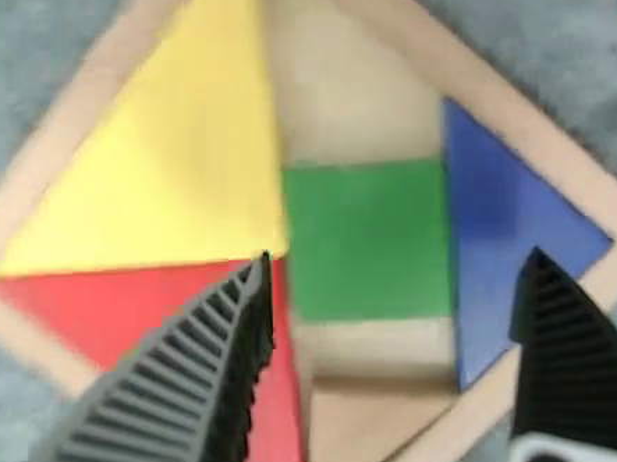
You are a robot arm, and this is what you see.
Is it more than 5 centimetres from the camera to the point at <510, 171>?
yes
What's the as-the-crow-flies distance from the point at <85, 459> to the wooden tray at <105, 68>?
7.6 centimetres
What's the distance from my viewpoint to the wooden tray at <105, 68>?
12.6 centimetres
